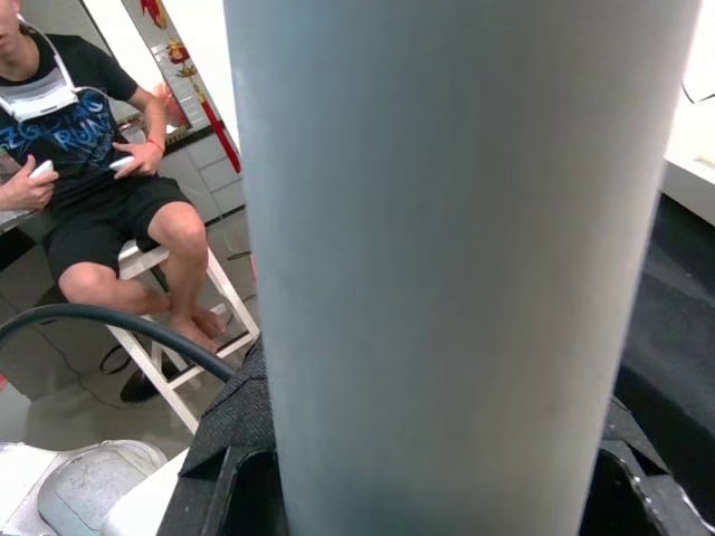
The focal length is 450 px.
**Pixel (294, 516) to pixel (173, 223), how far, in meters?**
about 1.158 meters

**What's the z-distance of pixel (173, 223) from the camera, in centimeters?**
about 112.1 centimeters

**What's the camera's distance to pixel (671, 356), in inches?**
about 9.9 inches

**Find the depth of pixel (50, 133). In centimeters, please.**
about 113.3 centimeters

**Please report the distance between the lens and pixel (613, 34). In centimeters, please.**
about 4.0 centimeters

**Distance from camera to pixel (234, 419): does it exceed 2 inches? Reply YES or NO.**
YES

